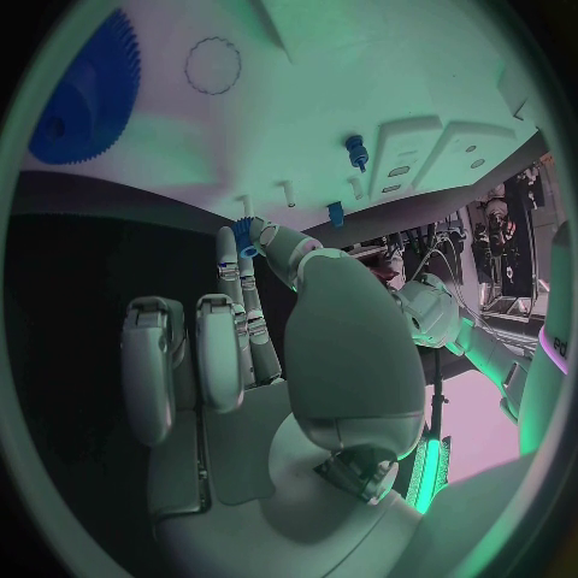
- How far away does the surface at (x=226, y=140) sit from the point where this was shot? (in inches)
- 3.0 in
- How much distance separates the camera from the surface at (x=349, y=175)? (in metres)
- 0.140 m
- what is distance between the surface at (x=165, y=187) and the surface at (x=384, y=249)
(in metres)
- 1.663 m
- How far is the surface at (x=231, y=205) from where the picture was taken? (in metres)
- 0.147 m
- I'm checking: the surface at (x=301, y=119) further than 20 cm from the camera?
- no
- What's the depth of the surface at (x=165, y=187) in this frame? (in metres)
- 0.090 m
